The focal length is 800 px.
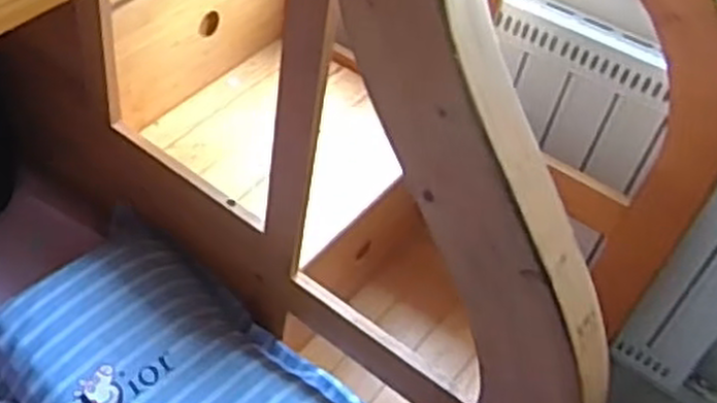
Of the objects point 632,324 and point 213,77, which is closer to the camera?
point 213,77

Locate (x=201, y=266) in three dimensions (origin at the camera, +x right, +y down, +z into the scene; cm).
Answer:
(-25.3, 10.4, 127.0)

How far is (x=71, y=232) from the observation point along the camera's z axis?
1.387 metres

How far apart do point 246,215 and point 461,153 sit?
16.98 inches

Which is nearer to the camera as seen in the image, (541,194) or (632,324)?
(541,194)

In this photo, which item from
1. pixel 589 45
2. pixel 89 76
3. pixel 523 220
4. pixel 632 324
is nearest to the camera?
pixel 523 220

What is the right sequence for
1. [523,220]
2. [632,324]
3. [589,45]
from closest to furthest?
[523,220] < [589,45] < [632,324]

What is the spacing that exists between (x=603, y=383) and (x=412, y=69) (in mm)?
400

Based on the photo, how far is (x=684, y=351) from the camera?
5.214 feet

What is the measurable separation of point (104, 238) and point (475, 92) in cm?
85.5

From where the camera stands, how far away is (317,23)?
0.840 metres

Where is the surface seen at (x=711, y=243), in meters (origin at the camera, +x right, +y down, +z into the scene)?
(0.566, 0.065, 1.444)

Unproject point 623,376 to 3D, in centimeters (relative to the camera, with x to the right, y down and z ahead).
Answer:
(49.7, 33.4, 168.4)

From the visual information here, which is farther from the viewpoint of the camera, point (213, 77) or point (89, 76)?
point (213, 77)

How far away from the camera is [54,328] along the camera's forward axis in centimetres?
113.8

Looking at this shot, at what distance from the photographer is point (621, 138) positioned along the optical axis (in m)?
1.387

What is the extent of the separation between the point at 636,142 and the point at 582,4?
24.5cm

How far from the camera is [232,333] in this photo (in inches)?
48.15

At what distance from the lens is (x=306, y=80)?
0.898 meters

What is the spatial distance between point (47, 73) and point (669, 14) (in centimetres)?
97.2

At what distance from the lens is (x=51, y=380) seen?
3.589ft

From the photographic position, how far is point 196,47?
4.388 ft

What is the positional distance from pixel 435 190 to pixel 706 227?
0.780 meters
